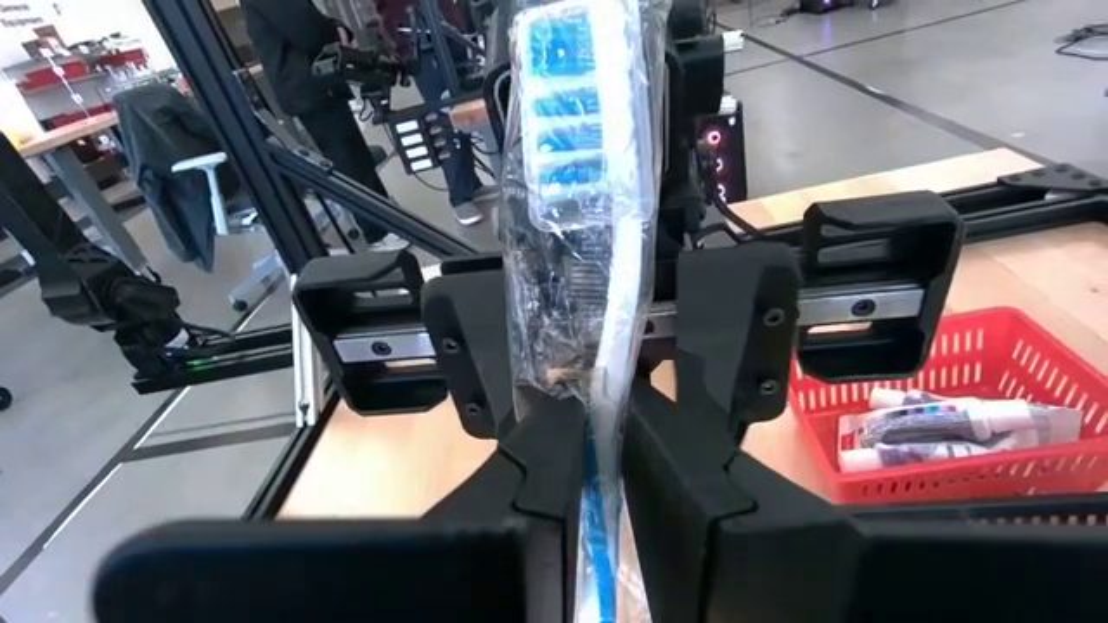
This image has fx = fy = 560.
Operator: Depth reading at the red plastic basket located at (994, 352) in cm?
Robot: 35.2 cm
